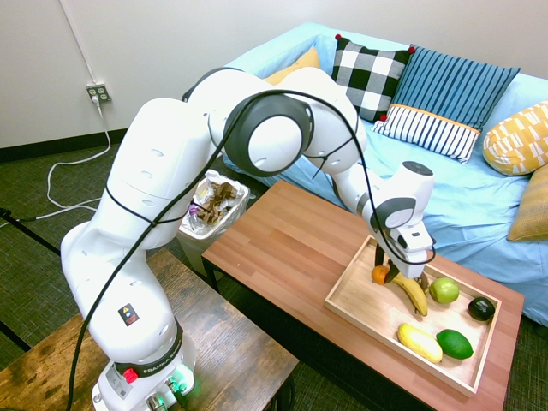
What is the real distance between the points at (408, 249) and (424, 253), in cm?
4.7
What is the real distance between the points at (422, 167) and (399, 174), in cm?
5.8
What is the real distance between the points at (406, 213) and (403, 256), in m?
0.149
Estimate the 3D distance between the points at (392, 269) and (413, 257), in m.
0.114
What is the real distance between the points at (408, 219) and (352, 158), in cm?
27.2
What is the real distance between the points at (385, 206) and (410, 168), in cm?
10.8
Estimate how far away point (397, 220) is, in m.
0.728
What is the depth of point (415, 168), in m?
0.741
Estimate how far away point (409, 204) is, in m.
0.721
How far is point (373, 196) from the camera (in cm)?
72.7
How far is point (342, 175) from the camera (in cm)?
58.1
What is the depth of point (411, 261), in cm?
79.1
